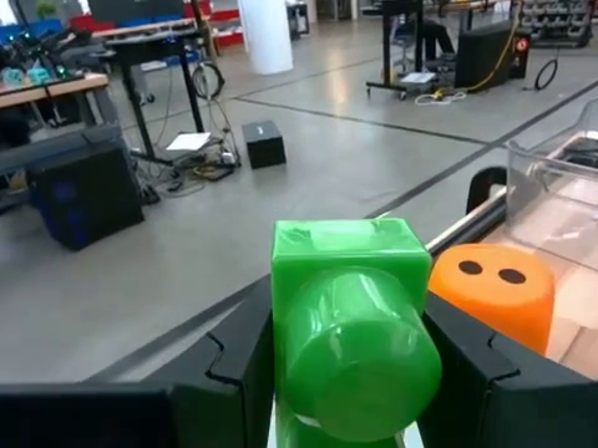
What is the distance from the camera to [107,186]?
2298mm

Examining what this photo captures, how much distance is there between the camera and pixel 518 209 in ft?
1.424

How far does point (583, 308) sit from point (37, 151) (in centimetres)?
258.9

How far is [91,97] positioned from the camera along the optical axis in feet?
8.129

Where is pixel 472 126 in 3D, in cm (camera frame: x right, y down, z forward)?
(137.6, -77.4, 317.9)

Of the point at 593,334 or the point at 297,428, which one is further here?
the point at 593,334

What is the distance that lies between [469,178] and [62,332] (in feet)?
7.443

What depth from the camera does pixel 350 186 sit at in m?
2.540

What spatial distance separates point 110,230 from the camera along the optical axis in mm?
2382

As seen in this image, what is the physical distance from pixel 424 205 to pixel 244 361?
2.263 meters

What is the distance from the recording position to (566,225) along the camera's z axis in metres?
0.397

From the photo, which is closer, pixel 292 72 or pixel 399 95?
pixel 399 95

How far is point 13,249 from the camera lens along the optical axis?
7.852ft

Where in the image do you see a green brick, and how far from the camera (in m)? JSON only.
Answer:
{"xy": [350, 316], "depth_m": 0.065}

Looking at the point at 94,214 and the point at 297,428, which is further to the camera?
the point at 94,214

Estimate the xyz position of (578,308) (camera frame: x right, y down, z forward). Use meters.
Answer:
(0.247, 0.074, 0.350)

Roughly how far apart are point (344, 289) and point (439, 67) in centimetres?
468.5

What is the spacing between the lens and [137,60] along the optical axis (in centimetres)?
280.9
